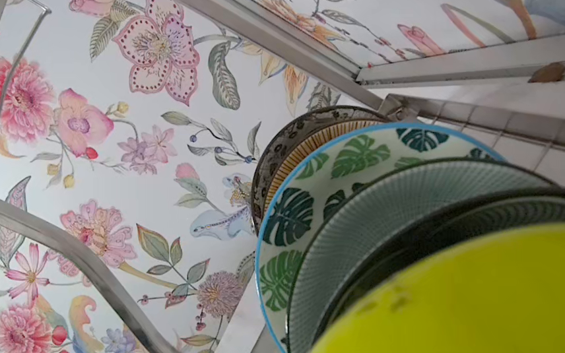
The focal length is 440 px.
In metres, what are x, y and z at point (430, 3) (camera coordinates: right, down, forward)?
(0.131, -0.141, 0.414)

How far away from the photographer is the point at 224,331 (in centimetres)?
85.0

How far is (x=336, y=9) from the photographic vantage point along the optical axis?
568 millimetres

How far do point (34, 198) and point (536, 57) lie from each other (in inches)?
29.98

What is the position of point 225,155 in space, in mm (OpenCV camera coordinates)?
(-104, -32, 795)

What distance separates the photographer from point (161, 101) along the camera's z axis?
2.510 ft

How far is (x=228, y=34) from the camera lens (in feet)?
2.495

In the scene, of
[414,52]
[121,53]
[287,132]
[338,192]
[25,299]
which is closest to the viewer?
[338,192]

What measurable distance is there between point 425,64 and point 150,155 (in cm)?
47.8

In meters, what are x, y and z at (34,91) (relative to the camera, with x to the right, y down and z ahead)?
(-0.410, -0.127, 0.735)

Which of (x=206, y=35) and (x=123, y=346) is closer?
(x=206, y=35)

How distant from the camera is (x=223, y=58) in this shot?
0.766m

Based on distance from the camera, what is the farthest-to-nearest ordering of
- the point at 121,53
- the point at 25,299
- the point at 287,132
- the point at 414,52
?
the point at 25,299
the point at 121,53
the point at 414,52
the point at 287,132

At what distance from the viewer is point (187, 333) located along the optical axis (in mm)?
843

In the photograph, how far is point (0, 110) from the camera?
72.9cm

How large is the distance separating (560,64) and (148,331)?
0.356m

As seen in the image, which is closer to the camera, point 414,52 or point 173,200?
point 414,52

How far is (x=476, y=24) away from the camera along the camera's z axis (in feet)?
1.313

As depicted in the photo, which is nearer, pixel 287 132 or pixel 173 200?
pixel 287 132

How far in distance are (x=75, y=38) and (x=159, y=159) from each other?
219 mm

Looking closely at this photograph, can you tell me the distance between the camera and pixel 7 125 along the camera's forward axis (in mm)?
738

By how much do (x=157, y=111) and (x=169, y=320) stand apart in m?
0.371

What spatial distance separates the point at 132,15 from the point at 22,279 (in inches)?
18.86
